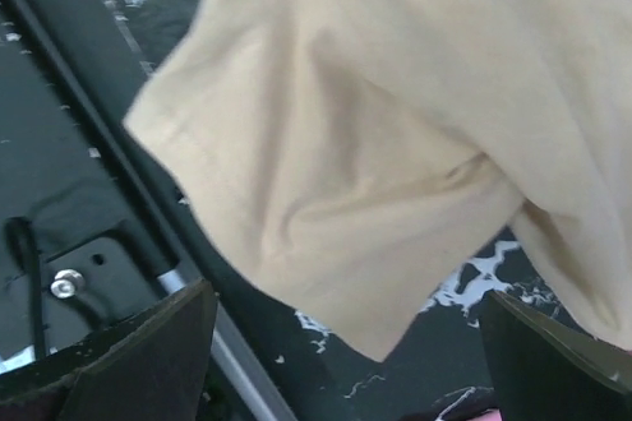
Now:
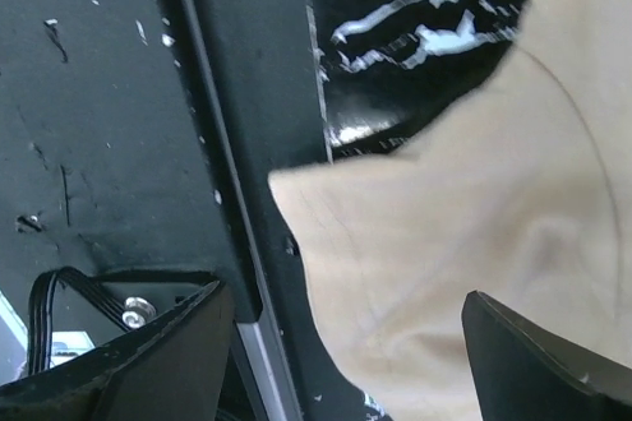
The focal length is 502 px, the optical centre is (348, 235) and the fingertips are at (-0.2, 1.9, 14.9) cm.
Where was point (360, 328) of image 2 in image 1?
[241, 221]
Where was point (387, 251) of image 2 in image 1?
[227, 139]
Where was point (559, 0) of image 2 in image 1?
out of view
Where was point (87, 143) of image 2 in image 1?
out of view
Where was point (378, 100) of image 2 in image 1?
[164, 19]
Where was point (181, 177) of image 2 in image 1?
[62, 145]
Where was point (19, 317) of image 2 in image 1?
out of view
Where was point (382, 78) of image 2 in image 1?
[159, 1]
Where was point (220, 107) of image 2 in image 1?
[74, 77]
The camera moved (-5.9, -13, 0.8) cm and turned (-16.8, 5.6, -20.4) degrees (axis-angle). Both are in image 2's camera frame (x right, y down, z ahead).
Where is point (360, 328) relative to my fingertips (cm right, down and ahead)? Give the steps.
Same point in image 1: (241, 221)
Lens distortion: small
Corrected for the turn = (241, 221) rotated by (16.8, -5.6, 20.4) degrees = (221, 18)
Parallax in y = 18 - 328 = -310 px
Pixels from centre = 18 - 235 = -217 px
Depth = (focal length * move down - pixels from centre * move ahead) / parallax = (502 * (-13) - (-217) * 0.8) / (-310) = (-6526 - (-173.6)) / (-310) = -6352.4 / (-310) = 20.5 cm
Right of the camera = (x - centre x) * depth / focal length = (360 - 348) * 20.5 / 502 = 0.5 cm
Down from the camera = (y - centre y) * depth / focal length = (328 - 235) * 20.5 / 502 = 3.8 cm
From the fingertips = (right, down, depth) - fingertips = (0.5, 3.8, 20.5) - (-0.2, 1.9, 14.9) = (0.7, 1.9, 5.6) cm
If I closed now, would that point be between the fingertips? no
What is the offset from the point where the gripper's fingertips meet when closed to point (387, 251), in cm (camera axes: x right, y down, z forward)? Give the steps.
Same point in image 1: (227, 139)
Lens distortion: small
Corrected for the turn = (227, 139) rotated by (16.8, -5.6, 20.4) degrees = (233, -83)
Parallax in y = -83 - 251 = -334 px
Pixels from centre = -83 - 235 = -318 px
Depth = (focal length * move down - pixels from centre * move ahead) / parallax = (502 * (-13) - (-318) * 0.8) / (-334) = (-6526 - (-254.4)) / (-334) = -6271.6 / (-334) = 18.8 cm
Right of the camera = (x - centre x) * depth / focal length = (387 - 348) * 18.8 / 502 = 1.5 cm
Down from the camera = (y - centre y) * depth / focal length = (251 - 235) * 18.8 / 502 = 0.6 cm
From the fingertips = (right, down, depth) - fingertips = (1.5, 0.6, 18.8) - (-0.2, 1.9, 14.9) = (1.7, -1.3, 3.9) cm
If I closed now, would that point be between the fingertips? no
